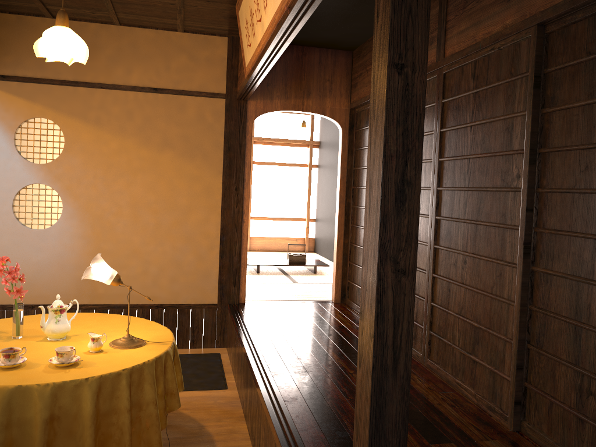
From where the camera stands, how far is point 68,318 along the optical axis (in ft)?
11.0

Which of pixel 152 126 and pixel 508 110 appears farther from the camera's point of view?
pixel 152 126

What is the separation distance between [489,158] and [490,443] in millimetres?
1463

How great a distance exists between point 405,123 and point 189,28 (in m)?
4.03

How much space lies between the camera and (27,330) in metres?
3.03

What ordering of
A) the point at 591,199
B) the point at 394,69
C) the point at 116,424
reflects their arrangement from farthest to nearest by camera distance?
the point at 116,424 → the point at 591,199 → the point at 394,69

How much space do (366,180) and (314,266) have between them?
19.3 feet

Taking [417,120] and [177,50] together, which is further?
[177,50]

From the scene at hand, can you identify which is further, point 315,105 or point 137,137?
point 315,105

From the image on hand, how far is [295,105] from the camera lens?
5.15 metres

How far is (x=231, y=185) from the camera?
504 centimetres

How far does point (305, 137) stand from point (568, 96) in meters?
12.1

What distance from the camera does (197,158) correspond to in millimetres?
4969

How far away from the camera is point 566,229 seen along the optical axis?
7.66 feet

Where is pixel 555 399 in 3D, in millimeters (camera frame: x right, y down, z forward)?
(1173, 870, 2349)

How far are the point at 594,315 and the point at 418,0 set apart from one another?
1622 mm

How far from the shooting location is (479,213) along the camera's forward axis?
2943 millimetres

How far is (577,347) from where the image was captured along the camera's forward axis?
7.37ft

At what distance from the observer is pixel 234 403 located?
3809 millimetres

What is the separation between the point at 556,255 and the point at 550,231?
0.11m

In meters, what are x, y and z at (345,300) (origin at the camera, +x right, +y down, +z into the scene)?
(0.49, 0.95, 5.35)

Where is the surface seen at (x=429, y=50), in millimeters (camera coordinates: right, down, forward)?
(914, -1102, 3592)

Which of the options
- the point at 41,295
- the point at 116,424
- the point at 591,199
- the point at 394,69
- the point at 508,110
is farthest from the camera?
the point at 41,295
